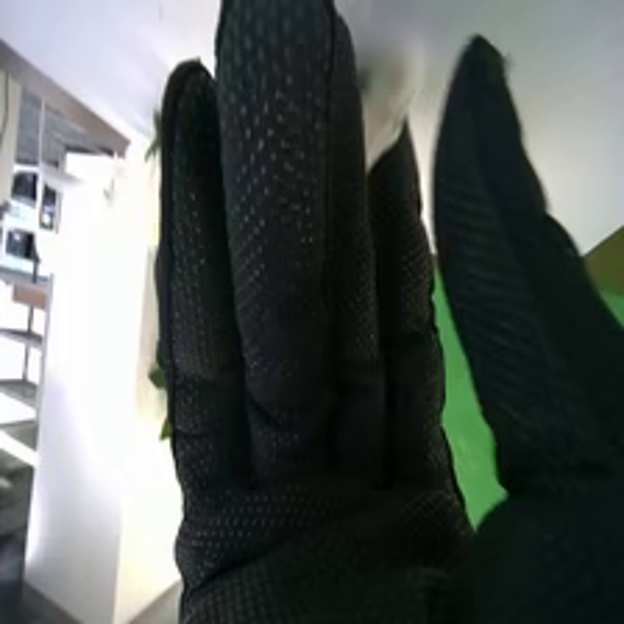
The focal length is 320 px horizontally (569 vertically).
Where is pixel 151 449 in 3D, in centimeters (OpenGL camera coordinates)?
(-139.2, -67.2, -266.8)

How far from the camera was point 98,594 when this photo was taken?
2510mm

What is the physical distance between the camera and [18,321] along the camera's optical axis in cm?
366.7

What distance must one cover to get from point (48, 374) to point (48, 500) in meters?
0.604

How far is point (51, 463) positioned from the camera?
8.805 ft

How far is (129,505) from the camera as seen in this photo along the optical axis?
254.2 cm

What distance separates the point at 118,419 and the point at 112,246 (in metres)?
0.809

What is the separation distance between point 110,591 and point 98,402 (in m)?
0.855

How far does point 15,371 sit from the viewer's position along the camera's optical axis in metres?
3.615

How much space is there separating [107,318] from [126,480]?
2.519ft

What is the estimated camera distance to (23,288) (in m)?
3.585

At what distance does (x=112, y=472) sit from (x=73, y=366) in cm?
64.9

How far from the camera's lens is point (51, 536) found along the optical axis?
104.31 inches

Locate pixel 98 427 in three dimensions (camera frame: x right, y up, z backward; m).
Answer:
(-1.787, -0.547, -2.579)

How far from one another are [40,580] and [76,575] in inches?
15.30

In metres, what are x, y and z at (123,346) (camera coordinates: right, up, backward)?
(-1.562, -0.170, -2.556)

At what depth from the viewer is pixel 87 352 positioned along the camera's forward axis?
264.1 cm

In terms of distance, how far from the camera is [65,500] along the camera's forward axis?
2629 mm
